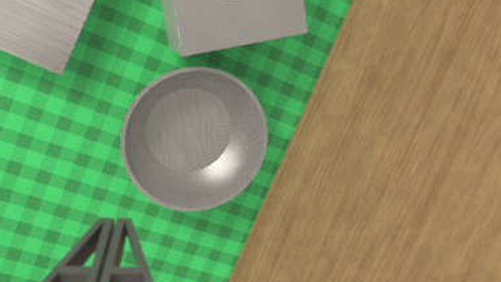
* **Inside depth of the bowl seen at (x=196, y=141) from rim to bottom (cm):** 2.7 centimeters
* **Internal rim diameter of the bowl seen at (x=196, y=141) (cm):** 9.3 centimeters
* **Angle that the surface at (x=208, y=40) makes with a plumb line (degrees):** 90 deg
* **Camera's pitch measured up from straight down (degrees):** 23 deg
